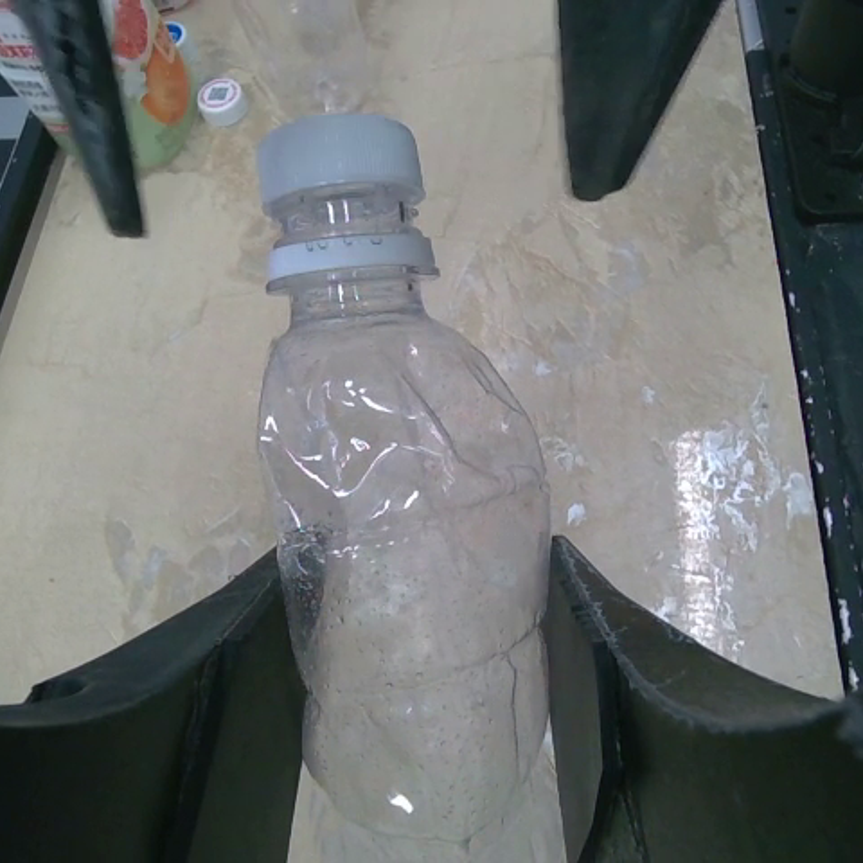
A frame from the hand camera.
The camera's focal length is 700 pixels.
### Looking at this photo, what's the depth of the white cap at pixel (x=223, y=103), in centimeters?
Roughly 43.4 cm from the viewpoint.

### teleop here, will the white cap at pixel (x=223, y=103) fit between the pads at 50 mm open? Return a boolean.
True

